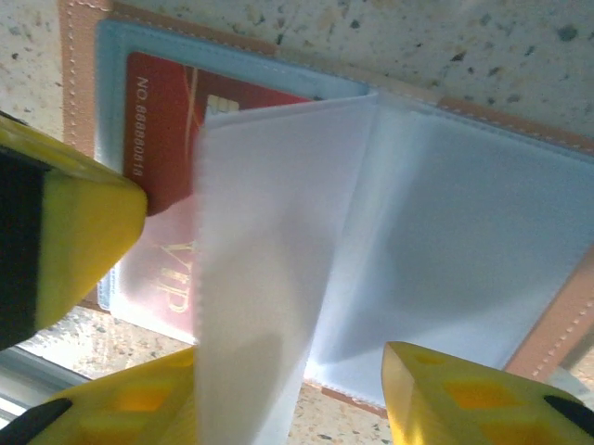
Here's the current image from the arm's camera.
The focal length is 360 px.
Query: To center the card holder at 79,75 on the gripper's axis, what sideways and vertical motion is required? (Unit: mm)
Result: left 67 mm and up 65 mm
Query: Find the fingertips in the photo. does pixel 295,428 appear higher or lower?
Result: lower
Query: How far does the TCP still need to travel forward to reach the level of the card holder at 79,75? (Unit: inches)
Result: 1.8 in
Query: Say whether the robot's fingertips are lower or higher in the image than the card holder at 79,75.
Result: lower
